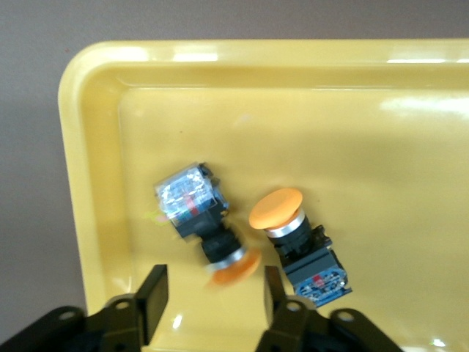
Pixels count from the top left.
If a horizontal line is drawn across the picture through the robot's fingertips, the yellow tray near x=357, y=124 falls above it.
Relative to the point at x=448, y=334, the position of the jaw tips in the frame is higher.
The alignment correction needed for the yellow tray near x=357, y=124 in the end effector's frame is 4 inches right and 4 inches up.
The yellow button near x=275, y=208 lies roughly 2 inches from the fingertips.
